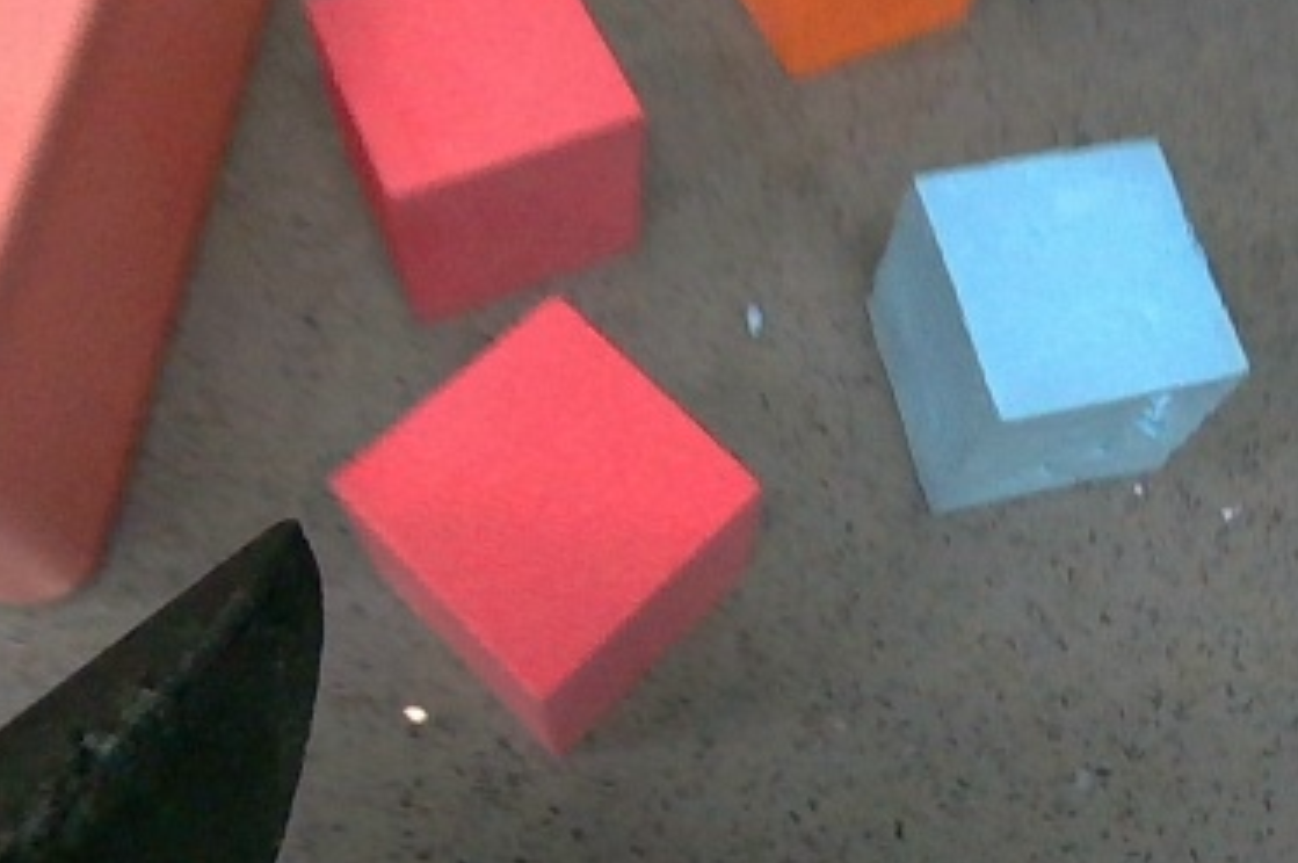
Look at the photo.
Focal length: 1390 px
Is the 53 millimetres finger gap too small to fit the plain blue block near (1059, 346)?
yes
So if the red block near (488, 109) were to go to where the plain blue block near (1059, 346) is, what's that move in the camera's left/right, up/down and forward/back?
right by 122 millimetres, then down by 52 millimetres, then back by 13 millimetres
